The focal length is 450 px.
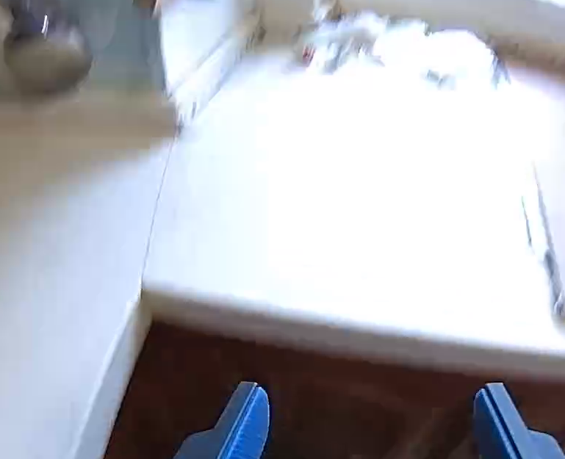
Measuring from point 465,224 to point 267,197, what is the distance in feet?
0.598

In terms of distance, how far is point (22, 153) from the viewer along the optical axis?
18.92 inches

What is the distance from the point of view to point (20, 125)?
0.519 metres

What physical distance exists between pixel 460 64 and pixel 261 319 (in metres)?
0.463

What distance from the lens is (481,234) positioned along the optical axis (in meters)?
0.381

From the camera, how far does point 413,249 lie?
1.204 feet

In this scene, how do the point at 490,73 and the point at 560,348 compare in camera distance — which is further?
the point at 490,73

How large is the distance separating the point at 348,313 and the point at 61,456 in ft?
0.754

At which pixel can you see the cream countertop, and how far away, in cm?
(355, 219), 39.1 cm

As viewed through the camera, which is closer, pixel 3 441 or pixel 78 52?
pixel 3 441

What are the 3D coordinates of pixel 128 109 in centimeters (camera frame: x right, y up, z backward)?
(-17.6, 13.6, -48.0)

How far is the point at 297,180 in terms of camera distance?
0.427 metres

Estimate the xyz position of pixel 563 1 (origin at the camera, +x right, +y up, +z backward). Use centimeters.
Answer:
(46.6, 42.5, -61.6)

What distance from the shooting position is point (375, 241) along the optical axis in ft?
1.221

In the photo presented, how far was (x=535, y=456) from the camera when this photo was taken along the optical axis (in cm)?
7.6

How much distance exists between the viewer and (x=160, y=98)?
467 mm

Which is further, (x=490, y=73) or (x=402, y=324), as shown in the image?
(x=490, y=73)

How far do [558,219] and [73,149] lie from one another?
0.525m
